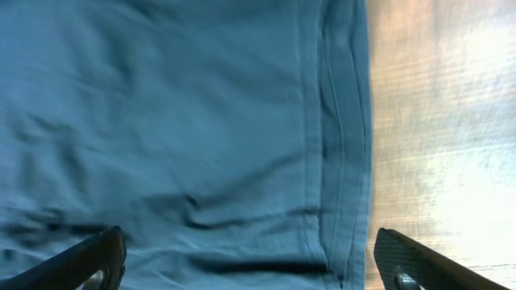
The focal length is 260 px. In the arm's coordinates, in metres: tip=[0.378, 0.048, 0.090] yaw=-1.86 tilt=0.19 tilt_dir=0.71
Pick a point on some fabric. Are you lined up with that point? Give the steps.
Fabric: at (185, 111)
Spot straight below the gripper: (278, 147)
Offset right in the image ≈ -0.069 m
Offset up in the image ≈ 0.024 m
Image right, in the arm's axes = (cos(yaw), sin(yaw)) = (cos(-1.86), sin(-1.86)) = (-0.285, -0.958)
Image up, in the arm's axes = (-sin(yaw), cos(yaw)) = (0.958, -0.285)
Move = offset right × image right + offset up × image up = -0.069 × (-0.285, -0.958) + 0.024 × (0.958, -0.285) = (0.043, 0.059) m
Goal = tip + move = (0.378, 0.048) + (0.043, 0.059) = (0.421, 0.107) m
Distance to move = √(0.043² + 0.059²) = 0.073 m
Lined up (within 0.02 m)? 0.073 ≥ 0.02, so no
